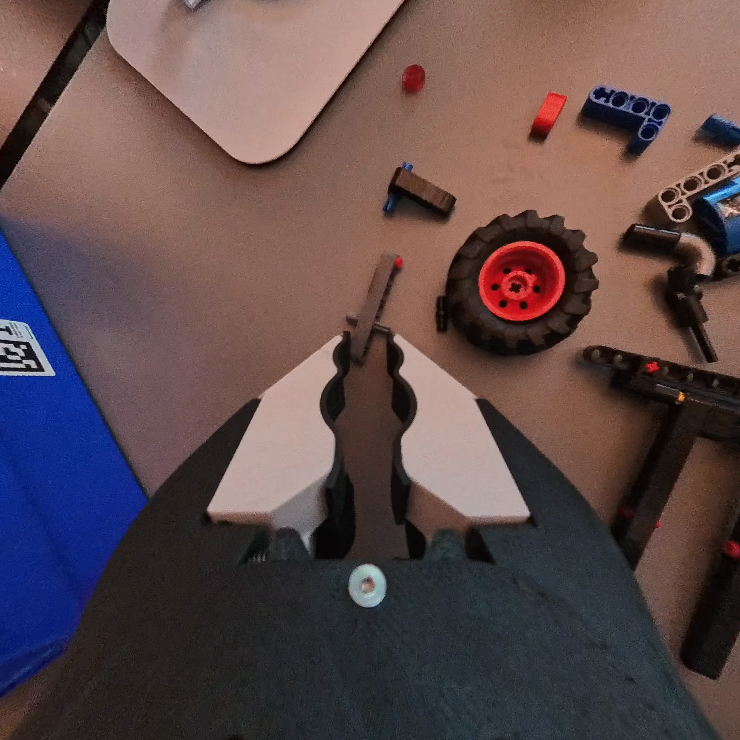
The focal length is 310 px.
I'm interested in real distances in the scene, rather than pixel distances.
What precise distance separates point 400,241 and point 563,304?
7.8 cm

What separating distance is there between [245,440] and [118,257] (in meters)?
0.189

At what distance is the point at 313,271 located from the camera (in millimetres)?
163

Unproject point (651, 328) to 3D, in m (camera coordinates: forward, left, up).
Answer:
(0.128, -0.116, 0.017)

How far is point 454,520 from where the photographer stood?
0.207 feet

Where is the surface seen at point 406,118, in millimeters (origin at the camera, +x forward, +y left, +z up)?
(152, -18, 123)

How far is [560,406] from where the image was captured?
0.135m

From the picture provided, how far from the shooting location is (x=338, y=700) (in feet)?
0.127

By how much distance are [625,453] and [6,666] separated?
0.802 feet

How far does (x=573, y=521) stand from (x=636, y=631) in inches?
0.68

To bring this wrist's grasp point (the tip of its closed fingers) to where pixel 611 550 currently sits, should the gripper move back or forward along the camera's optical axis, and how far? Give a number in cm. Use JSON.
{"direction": "back", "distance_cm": 9.4}

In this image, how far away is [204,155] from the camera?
0.588 ft

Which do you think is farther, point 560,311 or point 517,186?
point 517,186

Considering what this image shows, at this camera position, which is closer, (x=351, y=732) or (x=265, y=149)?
(x=351, y=732)

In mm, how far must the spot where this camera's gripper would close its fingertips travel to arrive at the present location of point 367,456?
59

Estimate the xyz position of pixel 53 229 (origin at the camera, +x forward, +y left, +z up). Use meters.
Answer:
(0.206, 0.210, 0.093)

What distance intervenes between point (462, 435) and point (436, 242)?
10.3 centimetres

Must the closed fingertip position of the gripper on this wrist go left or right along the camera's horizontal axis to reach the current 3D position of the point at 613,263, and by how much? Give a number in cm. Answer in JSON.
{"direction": "right", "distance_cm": 10.2}

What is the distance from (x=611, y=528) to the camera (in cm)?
12.9

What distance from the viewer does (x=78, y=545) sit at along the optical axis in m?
0.141

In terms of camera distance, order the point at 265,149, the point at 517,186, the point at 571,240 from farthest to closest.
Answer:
the point at 265,149 > the point at 517,186 > the point at 571,240

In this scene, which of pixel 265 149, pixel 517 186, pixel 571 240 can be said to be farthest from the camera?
pixel 265 149

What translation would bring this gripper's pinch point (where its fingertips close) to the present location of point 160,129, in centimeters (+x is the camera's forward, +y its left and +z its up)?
(3.5, 12.6, 12.9)

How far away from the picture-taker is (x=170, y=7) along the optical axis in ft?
0.591

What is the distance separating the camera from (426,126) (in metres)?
0.150

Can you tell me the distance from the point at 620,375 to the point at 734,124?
0.103 meters

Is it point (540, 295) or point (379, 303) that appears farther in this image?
point (379, 303)
